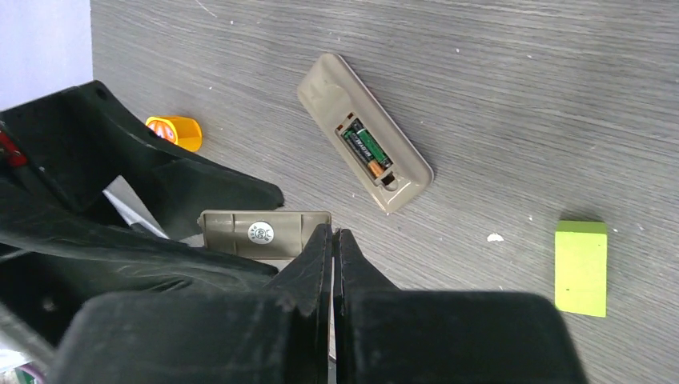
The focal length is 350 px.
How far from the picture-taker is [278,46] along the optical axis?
1.026 feet

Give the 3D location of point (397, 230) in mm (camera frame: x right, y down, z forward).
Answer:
(46, 31, 284)

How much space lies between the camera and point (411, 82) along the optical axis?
254 millimetres

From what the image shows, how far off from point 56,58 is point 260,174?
1.467ft

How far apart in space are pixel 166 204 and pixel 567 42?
0.251 meters

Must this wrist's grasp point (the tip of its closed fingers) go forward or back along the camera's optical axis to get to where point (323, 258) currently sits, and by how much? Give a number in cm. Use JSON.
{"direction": "back", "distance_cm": 4.9}

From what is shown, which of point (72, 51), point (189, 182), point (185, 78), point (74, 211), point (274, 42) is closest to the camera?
point (74, 211)

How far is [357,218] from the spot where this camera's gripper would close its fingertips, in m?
0.155

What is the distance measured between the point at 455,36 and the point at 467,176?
0.095 metres

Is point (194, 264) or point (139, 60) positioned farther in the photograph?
point (139, 60)

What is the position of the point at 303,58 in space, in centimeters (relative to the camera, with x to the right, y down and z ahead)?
(-3.3, -11.8, 30.0)

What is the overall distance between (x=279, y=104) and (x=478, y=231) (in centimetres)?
20.7

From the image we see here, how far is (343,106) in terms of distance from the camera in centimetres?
26.4

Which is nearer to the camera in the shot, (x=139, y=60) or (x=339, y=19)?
(x=339, y=19)

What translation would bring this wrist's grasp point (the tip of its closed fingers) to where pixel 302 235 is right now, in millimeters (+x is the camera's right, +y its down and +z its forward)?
(-14, 2, 4)

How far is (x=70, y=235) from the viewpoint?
114 mm

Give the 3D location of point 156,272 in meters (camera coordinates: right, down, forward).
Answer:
(-0.071, 0.030, 0.132)

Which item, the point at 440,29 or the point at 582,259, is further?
the point at 440,29

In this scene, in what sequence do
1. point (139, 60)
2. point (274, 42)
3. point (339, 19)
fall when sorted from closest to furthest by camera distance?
1. point (339, 19)
2. point (274, 42)
3. point (139, 60)

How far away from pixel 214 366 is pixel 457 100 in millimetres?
241

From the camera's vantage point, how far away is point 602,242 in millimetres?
189

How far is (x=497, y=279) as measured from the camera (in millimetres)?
248

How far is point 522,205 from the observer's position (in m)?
0.230

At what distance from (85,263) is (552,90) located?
0.829 feet

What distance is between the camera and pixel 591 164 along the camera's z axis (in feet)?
0.670

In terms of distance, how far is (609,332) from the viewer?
0.216m

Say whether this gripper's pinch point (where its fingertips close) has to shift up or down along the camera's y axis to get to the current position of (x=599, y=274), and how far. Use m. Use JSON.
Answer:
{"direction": "down", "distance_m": 0.029}
